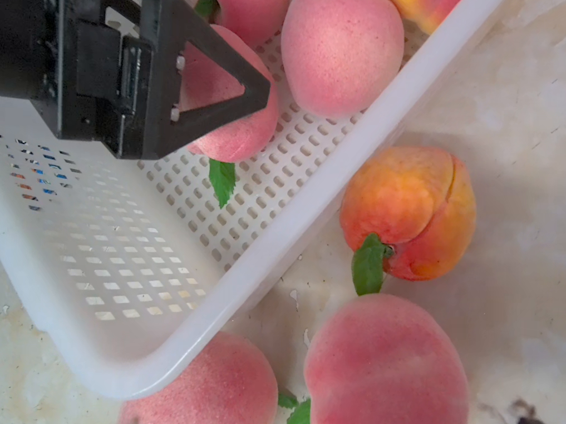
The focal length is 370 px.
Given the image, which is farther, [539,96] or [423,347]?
[539,96]

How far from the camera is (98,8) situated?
17.5 centimetres

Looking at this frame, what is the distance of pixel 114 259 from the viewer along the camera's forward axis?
22.9 centimetres

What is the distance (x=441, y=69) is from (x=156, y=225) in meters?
0.217

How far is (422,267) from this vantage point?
7.19 inches

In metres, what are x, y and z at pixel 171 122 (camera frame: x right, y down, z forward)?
(-0.053, -0.041, 0.196)

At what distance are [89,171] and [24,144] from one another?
1.54 inches

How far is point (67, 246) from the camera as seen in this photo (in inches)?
8.41

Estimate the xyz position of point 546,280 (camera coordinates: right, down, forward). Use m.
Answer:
(0.153, 0.037, 0.196)

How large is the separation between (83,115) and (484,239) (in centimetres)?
22.3

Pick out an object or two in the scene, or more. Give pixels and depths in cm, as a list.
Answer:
- round pink peach (388, 397): 14.7 cm

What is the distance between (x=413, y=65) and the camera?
0.509ft

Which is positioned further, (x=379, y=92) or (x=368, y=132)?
(x=379, y=92)

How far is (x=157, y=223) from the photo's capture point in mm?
290

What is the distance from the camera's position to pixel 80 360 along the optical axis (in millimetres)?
170

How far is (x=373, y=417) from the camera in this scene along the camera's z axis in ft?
0.484

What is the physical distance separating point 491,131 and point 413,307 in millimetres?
135

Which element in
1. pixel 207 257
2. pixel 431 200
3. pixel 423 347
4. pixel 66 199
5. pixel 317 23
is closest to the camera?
pixel 423 347
